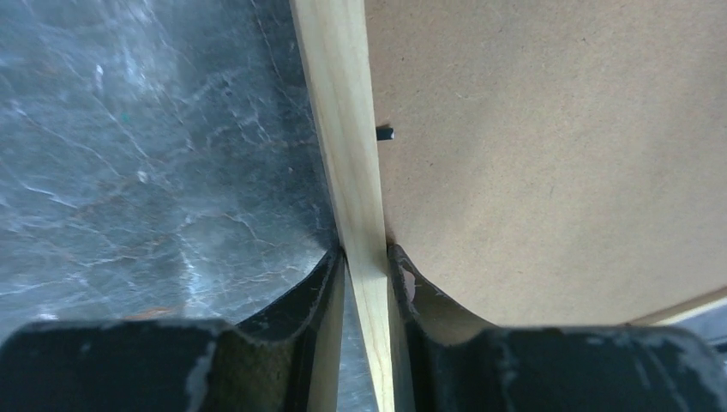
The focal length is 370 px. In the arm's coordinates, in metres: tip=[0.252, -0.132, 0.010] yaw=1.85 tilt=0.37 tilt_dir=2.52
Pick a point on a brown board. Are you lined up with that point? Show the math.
Brown board: pixel (551, 100)
Where the gripper would land: (364, 253)
Gap right in the picture ~ 0.072 m
Gap up in the picture ~ 0.054 m
Picture right, in the arm's axes = (cos(yaw), sin(yaw)) = (cos(1.85), sin(1.85)) = (-0.276, 0.961)
Picture up, in the arm's axes = (-sin(yaw), cos(yaw)) = (-0.961, -0.276)
Move = gap right * picture right + gap up * picture up = 0.072 * (-0.276, 0.961) + 0.054 * (-0.961, -0.276) = (-0.072, 0.054) m
New position = tip + move = (0.252, -0.132) + (-0.072, 0.054) = (0.180, -0.078) m
Distance to move = sqrt((-0.072)**2 + 0.054**2) = 0.090 m
Lined up (within 0.02 m)? 0.090 >= 0.02, so no
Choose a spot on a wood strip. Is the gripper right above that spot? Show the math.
Wood strip: pixel (329, 19)
Where the gripper would land: (364, 253)
Gap right in the picture ~ -0.010 m
Gap up in the picture ~ 0.086 m
Picture right, in the arm's axes = (cos(yaw), sin(yaw)) = (cos(1.85), sin(1.85)) = (-0.276, 0.961)
Picture up, in the arm's axes = (-sin(yaw), cos(yaw)) = (-0.961, -0.276)
Move = gap right * picture right + gap up * picture up = -0.010 * (-0.276, 0.961) + 0.086 * (-0.961, -0.276) = (-0.080, -0.033) m
New position = tip + move = (0.252, -0.132) + (-0.080, -0.033) = (0.172, -0.165) m
Distance to move = sqrt((-0.080)**2 + (-0.033)**2) = 0.087 m
Lined up (within 0.02 m)? 0.087 >= 0.02, so no
